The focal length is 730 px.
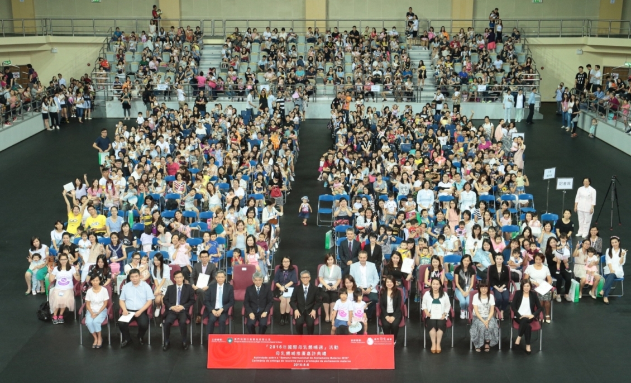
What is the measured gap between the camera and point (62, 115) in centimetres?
2673

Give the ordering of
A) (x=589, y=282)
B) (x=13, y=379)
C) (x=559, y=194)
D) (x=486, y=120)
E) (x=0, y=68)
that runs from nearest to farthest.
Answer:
(x=13, y=379) → (x=589, y=282) → (x=559, y=194) → (x=486, y=120) → (x=0, y=68)

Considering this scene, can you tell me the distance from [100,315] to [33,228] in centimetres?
606

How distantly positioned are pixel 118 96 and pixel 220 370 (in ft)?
65.2

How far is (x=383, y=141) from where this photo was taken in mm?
18859

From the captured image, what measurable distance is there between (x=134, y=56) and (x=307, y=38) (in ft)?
23.5

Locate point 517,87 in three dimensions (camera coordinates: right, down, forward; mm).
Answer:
(7541, -3890, 27094)

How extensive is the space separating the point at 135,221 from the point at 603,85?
21752 millimetres

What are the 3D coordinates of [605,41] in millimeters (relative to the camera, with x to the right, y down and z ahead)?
(11820, -6144, 29609)

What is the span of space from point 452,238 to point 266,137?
26.1 feet

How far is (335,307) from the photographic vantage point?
415 inches

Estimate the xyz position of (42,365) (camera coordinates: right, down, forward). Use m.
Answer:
(-3.79, 2.42, 10.08)

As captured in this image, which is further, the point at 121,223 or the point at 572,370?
the point at 121,223

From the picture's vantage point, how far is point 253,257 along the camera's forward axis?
11906mm

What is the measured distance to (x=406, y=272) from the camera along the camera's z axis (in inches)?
454

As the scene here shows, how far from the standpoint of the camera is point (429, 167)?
16922mm

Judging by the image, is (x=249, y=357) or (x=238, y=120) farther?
(x=238, y=120)

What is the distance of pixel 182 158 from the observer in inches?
696

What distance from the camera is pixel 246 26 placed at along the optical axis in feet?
108

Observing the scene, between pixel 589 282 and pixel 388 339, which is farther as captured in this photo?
pixel 589 282

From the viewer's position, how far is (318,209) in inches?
650

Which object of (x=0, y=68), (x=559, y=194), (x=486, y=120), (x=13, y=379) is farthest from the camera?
(x=0, y=68)

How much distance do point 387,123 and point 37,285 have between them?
11634 millimetres
